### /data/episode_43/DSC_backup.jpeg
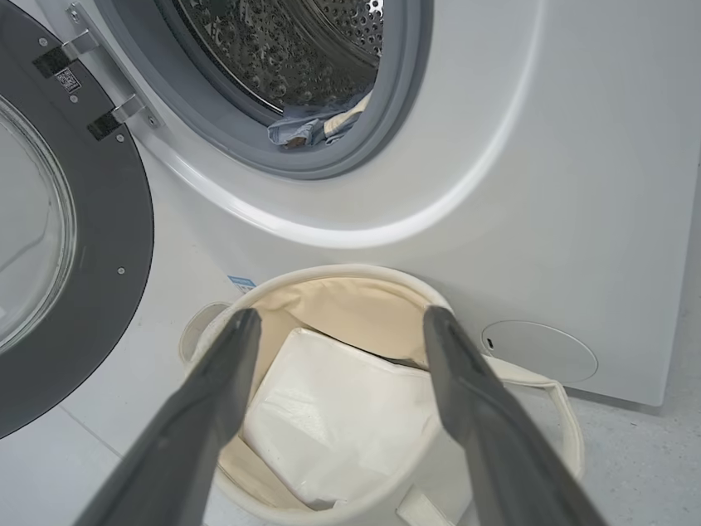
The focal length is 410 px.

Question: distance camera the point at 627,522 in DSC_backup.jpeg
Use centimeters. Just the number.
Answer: 37.3

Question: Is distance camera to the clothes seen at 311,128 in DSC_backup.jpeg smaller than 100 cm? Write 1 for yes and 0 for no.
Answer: 1

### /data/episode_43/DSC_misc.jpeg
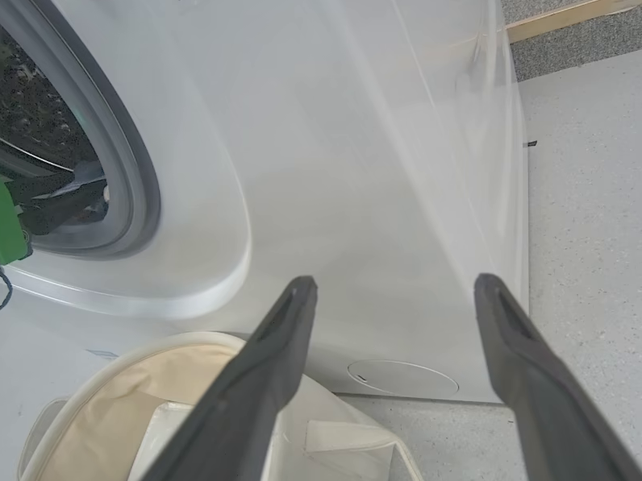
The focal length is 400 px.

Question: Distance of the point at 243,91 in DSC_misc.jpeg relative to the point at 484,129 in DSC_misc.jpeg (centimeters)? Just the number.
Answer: 21.4

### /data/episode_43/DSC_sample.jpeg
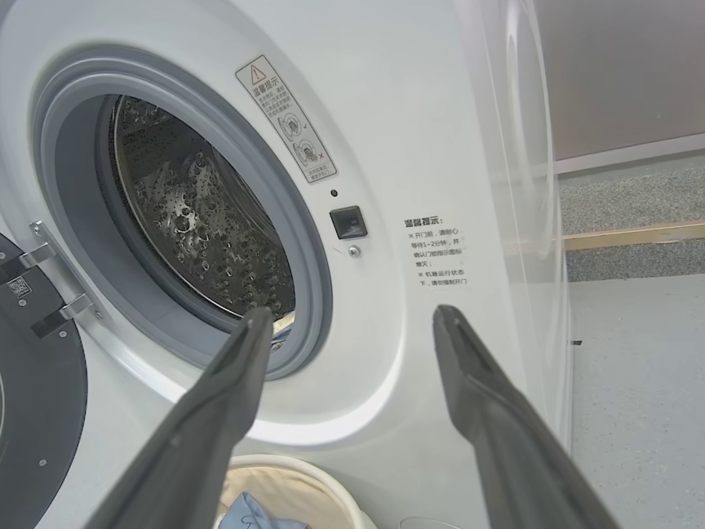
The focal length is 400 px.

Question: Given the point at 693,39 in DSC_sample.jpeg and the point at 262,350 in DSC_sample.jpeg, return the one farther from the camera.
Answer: point at 693,39 in DSC_sample.jpeg

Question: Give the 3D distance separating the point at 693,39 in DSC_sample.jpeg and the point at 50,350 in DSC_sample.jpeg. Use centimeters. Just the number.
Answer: 133.7

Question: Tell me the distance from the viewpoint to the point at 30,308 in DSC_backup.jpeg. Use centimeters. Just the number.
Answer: 41.9

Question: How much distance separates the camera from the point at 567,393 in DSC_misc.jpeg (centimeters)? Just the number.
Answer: 6.2

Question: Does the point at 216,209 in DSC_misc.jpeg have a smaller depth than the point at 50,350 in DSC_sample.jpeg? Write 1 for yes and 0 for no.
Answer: 1

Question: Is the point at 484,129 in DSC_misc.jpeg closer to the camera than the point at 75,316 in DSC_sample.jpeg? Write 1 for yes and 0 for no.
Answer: 1

